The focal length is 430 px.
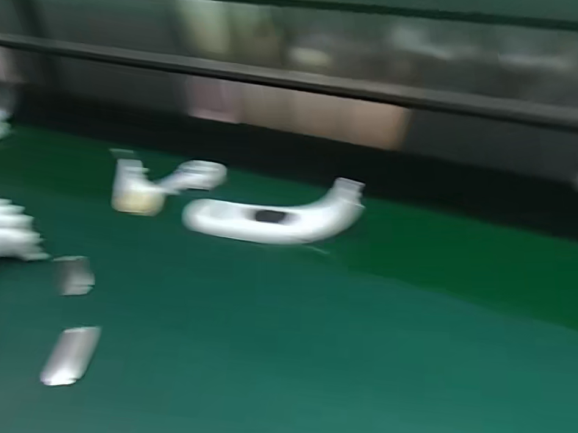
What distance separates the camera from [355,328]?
2.481 ft

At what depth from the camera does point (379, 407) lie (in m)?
0.73

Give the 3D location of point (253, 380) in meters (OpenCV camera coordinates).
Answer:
(-0.052, 0.241, 0.629)

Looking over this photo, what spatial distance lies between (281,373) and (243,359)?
0.08m

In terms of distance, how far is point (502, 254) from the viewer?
793mm

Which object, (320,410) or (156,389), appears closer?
(156,389)

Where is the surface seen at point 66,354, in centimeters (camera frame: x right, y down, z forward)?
(-21.3, 13.2, 40.6)

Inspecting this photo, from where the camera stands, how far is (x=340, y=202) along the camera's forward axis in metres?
0.50

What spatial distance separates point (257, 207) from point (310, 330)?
0.937 ft

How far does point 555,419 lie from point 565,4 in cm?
107.9

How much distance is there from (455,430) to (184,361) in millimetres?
482

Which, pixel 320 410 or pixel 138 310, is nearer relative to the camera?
pixel 138 310

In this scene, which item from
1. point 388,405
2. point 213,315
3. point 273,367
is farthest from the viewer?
point 388,405

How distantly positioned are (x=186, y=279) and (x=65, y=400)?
0.661 feet

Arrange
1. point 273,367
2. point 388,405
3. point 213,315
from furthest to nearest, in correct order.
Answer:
point 388,405
point 273,367
point 213,315

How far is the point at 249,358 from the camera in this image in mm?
632

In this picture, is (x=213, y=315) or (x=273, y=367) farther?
(x=273, y=367)

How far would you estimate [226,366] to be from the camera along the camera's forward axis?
597 mm

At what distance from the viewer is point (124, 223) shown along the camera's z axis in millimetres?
475

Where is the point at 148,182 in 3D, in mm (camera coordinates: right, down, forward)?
(-196, -48, 593)

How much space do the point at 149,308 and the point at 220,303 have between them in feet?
0.45

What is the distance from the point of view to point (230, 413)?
58.7cm

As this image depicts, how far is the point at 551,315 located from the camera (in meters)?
0.76
